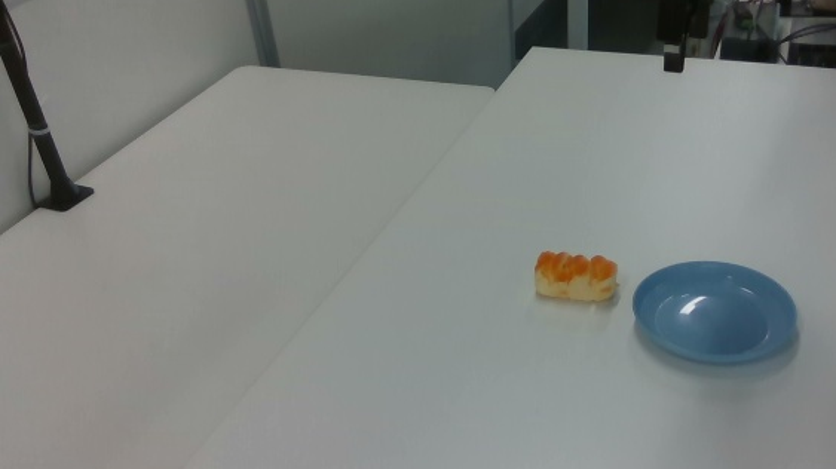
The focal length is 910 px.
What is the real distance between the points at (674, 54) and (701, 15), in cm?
10.0
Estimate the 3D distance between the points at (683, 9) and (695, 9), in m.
0.03
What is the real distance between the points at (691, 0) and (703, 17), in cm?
8.7
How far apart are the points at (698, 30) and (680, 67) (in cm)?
9.3
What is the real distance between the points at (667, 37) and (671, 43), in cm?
2.2
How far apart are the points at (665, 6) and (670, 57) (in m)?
0.06
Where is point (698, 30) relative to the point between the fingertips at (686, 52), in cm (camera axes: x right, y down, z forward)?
1.9, -3.2, 2.3
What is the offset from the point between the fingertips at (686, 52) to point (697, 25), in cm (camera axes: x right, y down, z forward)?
1.7, -3.7, 2.0
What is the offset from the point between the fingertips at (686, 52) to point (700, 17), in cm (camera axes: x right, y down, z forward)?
1.8, -4.5, 1.2
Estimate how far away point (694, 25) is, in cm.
106.1
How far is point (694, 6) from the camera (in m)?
0.96
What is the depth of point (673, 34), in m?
0.96
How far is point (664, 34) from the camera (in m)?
0.96
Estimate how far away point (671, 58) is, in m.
0.99
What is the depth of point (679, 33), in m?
0.95
